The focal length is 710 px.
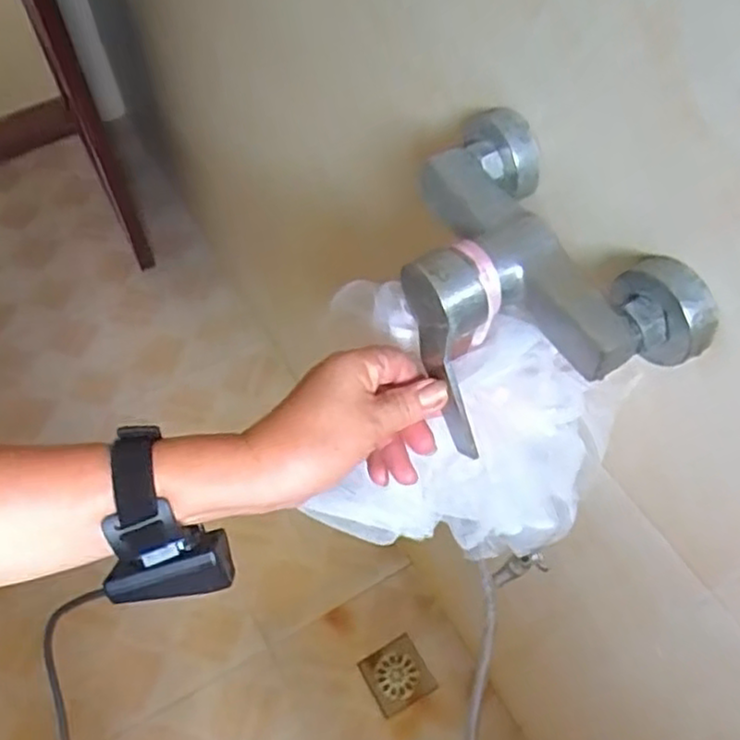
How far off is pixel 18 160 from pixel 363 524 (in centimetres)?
191.5

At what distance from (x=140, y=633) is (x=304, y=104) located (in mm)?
983

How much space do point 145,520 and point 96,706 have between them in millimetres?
1035

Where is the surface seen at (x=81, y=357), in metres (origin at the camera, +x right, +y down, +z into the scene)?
(-0.715, -0.031, 1.744)

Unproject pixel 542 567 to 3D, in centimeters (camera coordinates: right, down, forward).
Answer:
(18.4, 21.2, 76.9)

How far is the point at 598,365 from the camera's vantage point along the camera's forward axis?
0.396 meters

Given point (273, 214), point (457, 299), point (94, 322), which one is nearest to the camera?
point (457, 299)

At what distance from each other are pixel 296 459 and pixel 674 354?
220mm

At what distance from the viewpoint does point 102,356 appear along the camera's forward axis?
1739 millimetres

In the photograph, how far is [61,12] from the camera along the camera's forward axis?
1.256m

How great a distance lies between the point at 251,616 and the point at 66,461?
1.009 meters

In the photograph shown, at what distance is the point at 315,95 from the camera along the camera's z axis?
1.189 meters

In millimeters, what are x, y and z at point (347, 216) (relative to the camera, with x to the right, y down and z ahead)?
(-49, -324, 1509)

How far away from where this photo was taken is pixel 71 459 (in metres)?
0.366

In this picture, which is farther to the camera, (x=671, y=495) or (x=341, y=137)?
(x=341, y=137)

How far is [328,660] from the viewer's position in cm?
125.8

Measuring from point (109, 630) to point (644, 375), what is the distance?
1.132 metres

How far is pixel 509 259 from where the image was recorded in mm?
416

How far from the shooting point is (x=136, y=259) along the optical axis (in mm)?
1739

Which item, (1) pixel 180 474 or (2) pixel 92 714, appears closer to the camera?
(1) pixel 180 474

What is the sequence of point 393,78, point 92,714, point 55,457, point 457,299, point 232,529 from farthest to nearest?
point 232,529
point 92,714
point 393,78
point 457,299
point 55,457

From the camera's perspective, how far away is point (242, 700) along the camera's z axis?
121.7 centimetres

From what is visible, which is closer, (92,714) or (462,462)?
(462,462)
